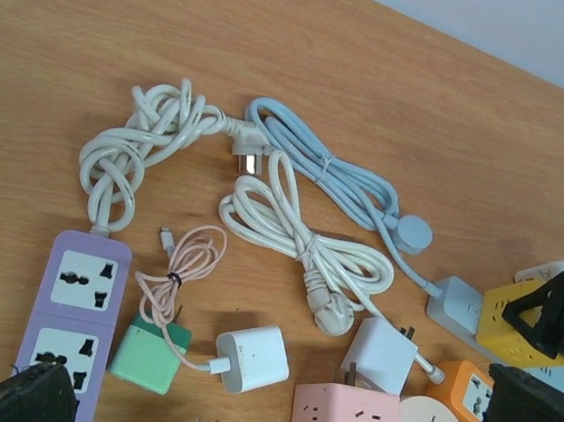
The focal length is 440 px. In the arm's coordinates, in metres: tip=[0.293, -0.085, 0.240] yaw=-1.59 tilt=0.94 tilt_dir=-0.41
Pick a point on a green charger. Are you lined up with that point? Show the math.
Green charger: pixel (144, 362)
Where the gripper would land if lowered vertically: (114, 404)
Error right in the picture ~ 0.011 m
Error up in the picture ~ 0.025 m
Picture right, in the arm's axes = (cos(yaw), sin(yaw)) = (cos(-1.59), sin(-1.59)) = (-0.019, -1.000)
Picture up, in the arm's axes = (-sin(yaw), cos(yaw)) = (1.000, -0.019)
Move = error right * picture right + error up * picture up = 0.011 * (-0.019, -1.000) + 0.025 * (1.000, -0.019) = (0.025, -0.011) m
Goal = tip + move = (0.293, -0.085) + (0.025, -0.011) = (0.318, -0.096) m
Distance to move = sqrt(0.025**2 + (-0.011)**2) = 0.027 m
Lined up (within 0.02 m)? 0.027 >= 0.02, so no
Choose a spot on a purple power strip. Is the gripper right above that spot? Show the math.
Purple power strip: pixel (74, 316)
Where the gripper would land if lowered vertically: (114, 404)
Error right in the picture ~ -0.035 m
Error up in the picture ~ 0.049 m
Picture right, in the arm's axes = (cos(yaw), sin(yaw)) = (cos(-1.59), sin(-1.59)) = (-0.019, -1.000)
Picture up, in the arm's axes = (-sin(yaw), cos(yaw)) = (1.000, -0.019)
Move = error right * picture right + error up * picture up = -0.035 * (-0.019, -1.000) + 0.049 * (1.000, -0.019) = (0.050, 0.034) m
Goal = tip + move = (0.293, -0.085) + (0.050, 0.034) = (0.343, -0.051) m
Distance to move = sqrt(0.050**2 + 0.034**2) = 0.060 m
Lined up (within 0.02 m)? 0.060 >= 0.02, so no
